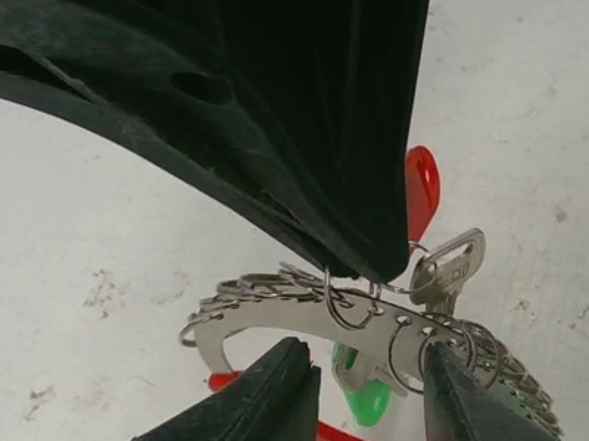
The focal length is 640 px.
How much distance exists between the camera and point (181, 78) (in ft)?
0.311

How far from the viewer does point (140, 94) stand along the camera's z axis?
0.337ft

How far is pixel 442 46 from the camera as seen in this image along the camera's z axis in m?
0.427

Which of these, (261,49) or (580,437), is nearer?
(261,49)

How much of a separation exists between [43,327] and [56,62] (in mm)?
335

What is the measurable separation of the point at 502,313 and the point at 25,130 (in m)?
0.410

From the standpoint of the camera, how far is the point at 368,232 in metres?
0.139

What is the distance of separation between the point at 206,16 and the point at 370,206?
0.061 metres

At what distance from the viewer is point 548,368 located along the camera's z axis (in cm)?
26.5

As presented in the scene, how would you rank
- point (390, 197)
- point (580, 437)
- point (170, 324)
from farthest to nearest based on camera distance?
point (170, 324), point (580, 437), point (390, 197)

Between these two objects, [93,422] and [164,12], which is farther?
[93,422]

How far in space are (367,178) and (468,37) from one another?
324mm

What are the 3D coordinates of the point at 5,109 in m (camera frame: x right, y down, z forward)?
(-0.234, -0.089, 0.571)

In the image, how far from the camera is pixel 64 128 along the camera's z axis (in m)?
0.522

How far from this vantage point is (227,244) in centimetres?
38.3

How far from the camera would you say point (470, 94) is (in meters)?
0.389

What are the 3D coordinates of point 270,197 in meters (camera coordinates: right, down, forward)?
(-0.004, -0.004, 0.127)
